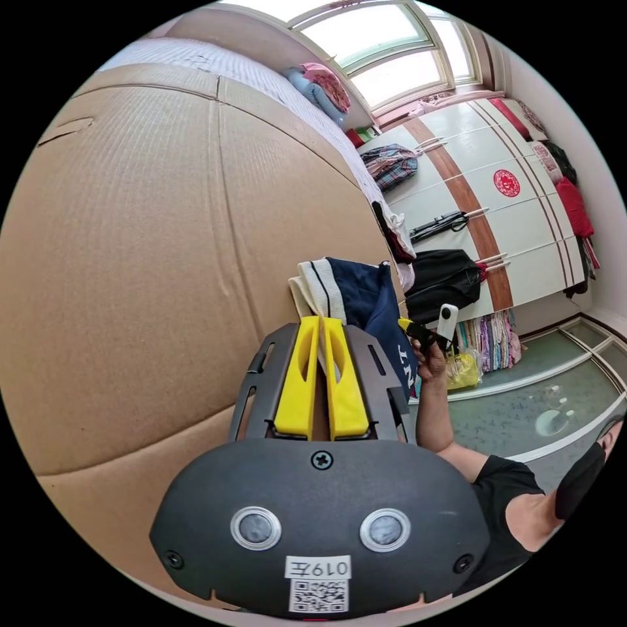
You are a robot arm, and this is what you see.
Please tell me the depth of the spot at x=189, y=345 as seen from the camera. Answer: Looks like 140 mm.
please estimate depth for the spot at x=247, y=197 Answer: Somewhere near 228 mm.
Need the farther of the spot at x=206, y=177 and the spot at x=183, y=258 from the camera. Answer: The spot at x=206, y=177 is more distant.
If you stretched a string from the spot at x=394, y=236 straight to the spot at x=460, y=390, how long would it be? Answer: Around 2147 mm, point to point.
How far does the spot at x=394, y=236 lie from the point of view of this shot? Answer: I'd say 919 mm.
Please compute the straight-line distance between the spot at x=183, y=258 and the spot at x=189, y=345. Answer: About 87 mm, straight-line.
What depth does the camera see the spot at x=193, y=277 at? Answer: It's about 155 mm away.
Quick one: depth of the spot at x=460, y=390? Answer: That's 1800 mm.
